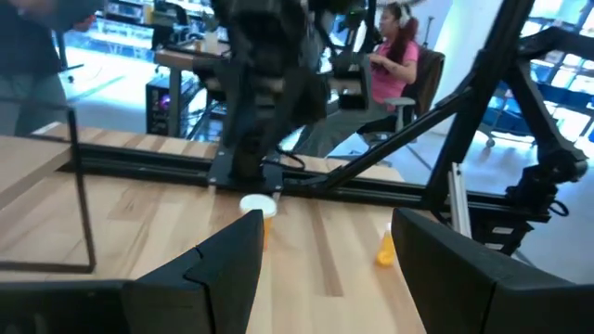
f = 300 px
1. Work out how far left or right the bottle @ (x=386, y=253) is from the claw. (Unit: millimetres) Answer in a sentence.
Lining my fingers up with the bottle @ (x=386, y=253) takes a sideways move of 108 mm right.
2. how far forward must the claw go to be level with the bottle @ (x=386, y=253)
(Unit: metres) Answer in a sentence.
Projected onto the approach axis, the distance from the fingertips to the bottle @ (x=386, y=253) comes to 0.25 m.
